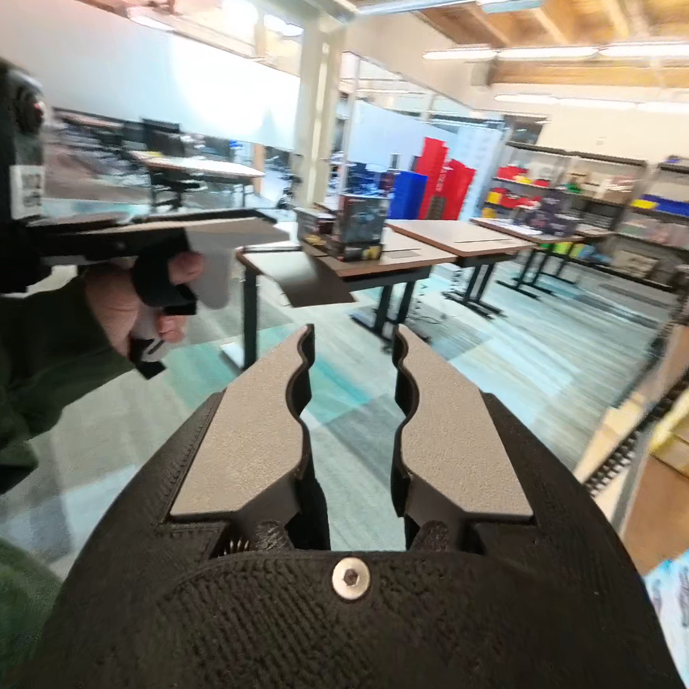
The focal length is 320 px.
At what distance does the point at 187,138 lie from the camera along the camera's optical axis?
15.182 ft

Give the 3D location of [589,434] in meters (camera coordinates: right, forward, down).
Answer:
(1.407, 1.768, 0.518)

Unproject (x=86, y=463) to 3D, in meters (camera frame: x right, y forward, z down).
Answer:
(-0.924, 1.176, 0.434)

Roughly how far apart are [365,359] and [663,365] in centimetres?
138.9

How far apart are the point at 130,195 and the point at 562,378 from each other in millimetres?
5352

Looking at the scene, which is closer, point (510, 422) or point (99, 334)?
point (510, 422)

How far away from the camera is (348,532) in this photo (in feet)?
3.630

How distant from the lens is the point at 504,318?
3090 mm

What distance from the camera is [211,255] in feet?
0.722

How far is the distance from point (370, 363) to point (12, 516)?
1628mm

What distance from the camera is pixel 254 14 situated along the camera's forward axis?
14.601 ft

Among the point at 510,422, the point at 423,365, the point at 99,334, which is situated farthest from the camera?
the point at 99,334

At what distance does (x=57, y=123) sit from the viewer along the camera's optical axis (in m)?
3.751

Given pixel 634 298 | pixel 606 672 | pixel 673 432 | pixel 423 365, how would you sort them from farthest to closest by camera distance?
1. pixel 634 298
2. pixel 673 432
3. pixel 423 365
4. pixel 606 672

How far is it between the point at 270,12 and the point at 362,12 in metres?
1.295

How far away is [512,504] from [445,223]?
3119mm

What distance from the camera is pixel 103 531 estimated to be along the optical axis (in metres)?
0.061

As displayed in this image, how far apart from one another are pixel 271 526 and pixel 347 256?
56.48 inches

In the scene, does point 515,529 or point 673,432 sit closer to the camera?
point 515,529

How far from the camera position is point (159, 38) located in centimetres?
389.3

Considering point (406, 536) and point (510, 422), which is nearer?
point (510, 422)

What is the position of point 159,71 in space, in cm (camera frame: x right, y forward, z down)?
(-216.9, 401.6, -321.8)

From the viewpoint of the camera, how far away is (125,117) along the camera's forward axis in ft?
13.108
